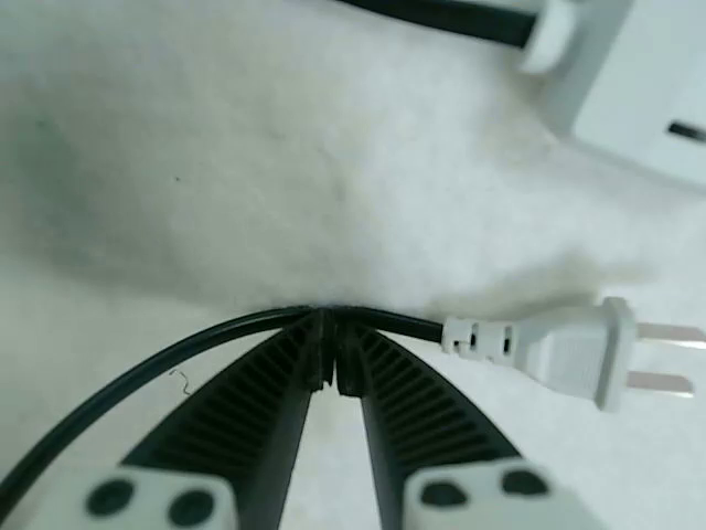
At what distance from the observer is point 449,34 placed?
11.0 cm

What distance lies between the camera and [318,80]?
115 millimetres

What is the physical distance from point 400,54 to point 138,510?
0.101m

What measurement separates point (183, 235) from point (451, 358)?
3.48 inches

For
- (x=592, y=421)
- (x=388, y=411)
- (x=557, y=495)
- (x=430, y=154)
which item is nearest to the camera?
(x=557, y=495)

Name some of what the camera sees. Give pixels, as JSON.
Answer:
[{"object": "white plug", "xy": [563, 352]}, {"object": "black cord", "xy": [398, 321]}]

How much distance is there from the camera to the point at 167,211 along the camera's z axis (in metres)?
0.133

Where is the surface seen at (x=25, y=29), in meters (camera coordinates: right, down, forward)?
(-0.076, -0.053, 0.111)

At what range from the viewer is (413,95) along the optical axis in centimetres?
11.7

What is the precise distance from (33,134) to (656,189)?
0.517 ft

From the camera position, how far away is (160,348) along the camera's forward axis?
15.9cm

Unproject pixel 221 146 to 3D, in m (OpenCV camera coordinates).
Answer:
(-0.035, -0.030, 0.124)

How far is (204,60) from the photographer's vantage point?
0.372 ft

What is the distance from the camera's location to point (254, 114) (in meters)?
0.119

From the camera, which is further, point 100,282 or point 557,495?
point 100,282

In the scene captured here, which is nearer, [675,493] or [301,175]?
[301,175]

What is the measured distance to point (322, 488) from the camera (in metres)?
0.181

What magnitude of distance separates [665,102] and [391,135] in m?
0.058
